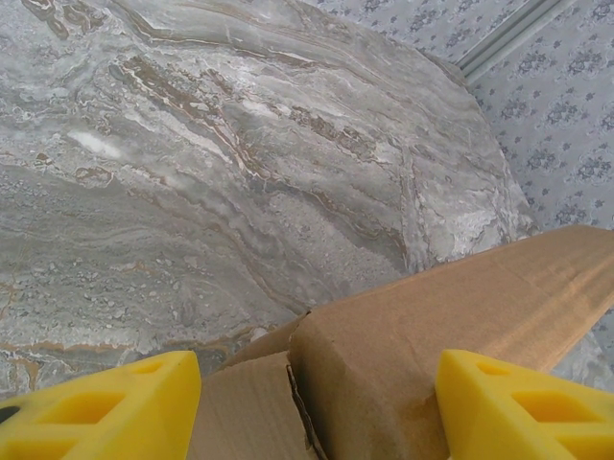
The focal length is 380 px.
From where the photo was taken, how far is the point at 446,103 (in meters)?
0.635

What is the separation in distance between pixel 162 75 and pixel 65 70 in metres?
0.072

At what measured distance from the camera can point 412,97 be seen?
569 millimetres

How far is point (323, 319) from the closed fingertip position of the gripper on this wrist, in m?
0.020

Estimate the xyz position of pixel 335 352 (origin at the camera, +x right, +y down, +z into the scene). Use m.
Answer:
(0.006, 0.032, 0.100)

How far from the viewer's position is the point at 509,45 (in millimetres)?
727

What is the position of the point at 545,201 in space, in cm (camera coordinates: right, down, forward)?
(44.0, -5.4, 70.2)

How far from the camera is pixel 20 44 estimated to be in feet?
0.838

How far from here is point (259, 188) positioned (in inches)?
12.80

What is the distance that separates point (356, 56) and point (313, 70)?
10.9 cm

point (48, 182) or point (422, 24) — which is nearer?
point (48, 182)

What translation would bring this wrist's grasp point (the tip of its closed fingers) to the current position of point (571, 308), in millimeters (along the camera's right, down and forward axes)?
(114, 0, 73)

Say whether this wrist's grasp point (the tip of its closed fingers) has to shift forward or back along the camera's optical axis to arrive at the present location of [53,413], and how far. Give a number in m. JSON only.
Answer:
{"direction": "back", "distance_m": 0.029}

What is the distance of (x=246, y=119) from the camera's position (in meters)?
0.350

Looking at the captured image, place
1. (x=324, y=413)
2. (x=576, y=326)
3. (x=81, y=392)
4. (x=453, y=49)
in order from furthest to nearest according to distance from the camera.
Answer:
(x=453, y=49) > (x=576, y=326) > (x=324, y=413) > (x=81, y=392)

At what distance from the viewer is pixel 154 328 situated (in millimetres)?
232

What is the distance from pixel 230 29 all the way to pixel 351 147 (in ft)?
0.583

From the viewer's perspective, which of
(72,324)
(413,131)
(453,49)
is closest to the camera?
(72,324)

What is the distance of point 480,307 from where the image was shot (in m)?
0.142

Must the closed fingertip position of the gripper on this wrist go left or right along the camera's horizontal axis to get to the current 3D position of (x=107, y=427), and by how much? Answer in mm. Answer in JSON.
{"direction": "left", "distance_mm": 33}

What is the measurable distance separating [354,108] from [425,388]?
0.415m

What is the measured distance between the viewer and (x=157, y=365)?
8.1 cm

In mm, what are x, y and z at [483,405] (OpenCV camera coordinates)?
(32, 32, 69)

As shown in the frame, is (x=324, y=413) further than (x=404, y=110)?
No

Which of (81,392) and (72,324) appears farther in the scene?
(72,324)

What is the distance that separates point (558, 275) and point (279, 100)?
11.75 inches

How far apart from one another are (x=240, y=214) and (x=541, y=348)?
0.227 metres
